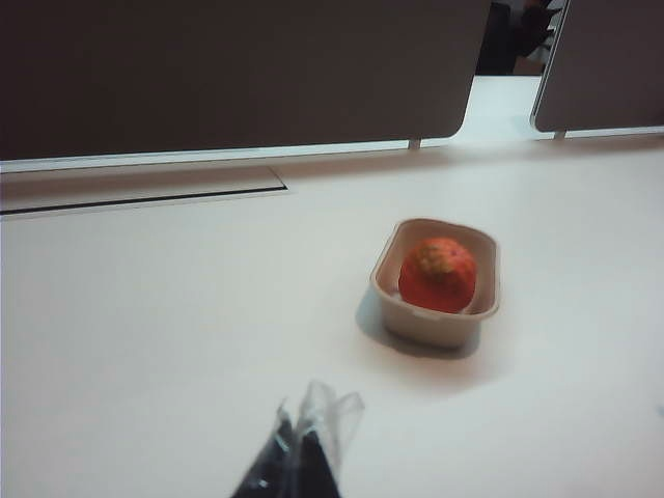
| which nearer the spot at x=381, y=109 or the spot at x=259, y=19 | spot at x=259, y=19 |
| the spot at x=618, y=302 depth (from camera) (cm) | 51.6 |
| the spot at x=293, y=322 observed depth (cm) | 43.7 |
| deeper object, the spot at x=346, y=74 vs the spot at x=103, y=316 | spot at x=346, y=74 |
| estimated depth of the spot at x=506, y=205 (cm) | 72.3 |
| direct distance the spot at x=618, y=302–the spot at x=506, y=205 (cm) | 24.6 |
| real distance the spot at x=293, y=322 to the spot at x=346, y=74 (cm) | 50.8 |
